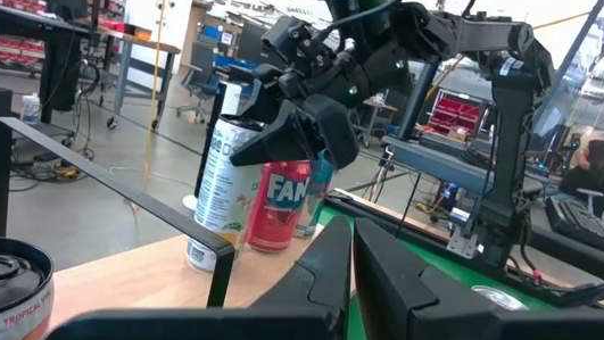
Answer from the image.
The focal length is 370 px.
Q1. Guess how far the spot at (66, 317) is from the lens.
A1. approx. 27.3 cm

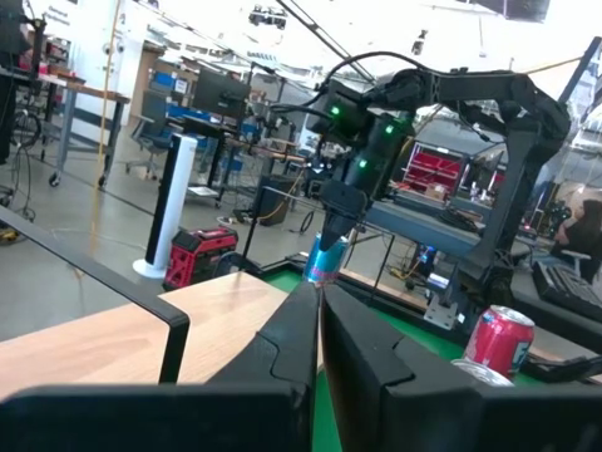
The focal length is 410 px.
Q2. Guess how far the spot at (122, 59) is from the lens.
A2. approx. 452.1 cm

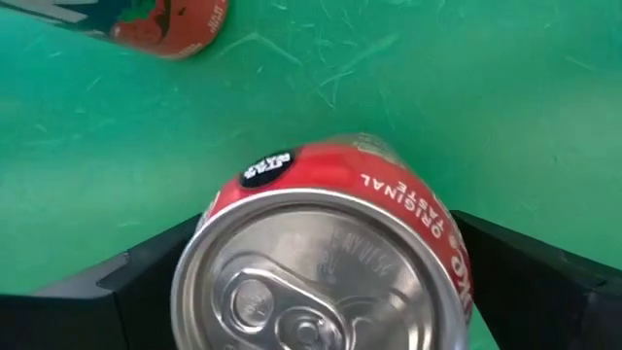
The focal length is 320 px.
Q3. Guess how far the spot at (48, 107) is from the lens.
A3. approx. 20.8 cm

